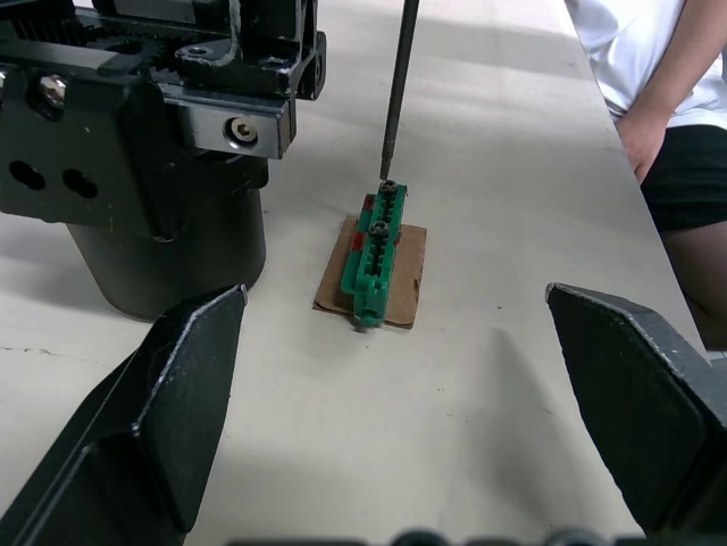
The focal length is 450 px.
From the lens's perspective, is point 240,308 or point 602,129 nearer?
point 240,308

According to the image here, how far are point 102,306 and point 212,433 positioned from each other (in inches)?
2.40

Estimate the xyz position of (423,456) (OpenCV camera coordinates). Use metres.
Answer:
(0.014, 0.042, 0.100)

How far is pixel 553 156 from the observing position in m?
0.199

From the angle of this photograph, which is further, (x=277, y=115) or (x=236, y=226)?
(x=236, y=226)

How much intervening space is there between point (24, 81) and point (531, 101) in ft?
0.754

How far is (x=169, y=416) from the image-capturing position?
0.210 ft

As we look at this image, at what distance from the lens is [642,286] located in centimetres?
14.3

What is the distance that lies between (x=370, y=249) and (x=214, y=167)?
0.050 m

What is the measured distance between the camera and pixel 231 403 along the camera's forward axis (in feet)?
0.343

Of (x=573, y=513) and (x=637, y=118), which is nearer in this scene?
(x=573, y=513)

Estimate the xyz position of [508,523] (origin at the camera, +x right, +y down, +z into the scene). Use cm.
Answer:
(3.0, 5.3, 9.2)

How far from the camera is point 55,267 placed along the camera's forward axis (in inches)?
5.03

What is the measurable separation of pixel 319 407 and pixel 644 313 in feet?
0.231

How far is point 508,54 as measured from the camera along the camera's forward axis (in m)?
0.287

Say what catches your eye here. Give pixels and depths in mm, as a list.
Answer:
- green-and-tan block (375, 253): 127 mm

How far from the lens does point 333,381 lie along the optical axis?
0.111 m

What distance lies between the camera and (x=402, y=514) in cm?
9.2
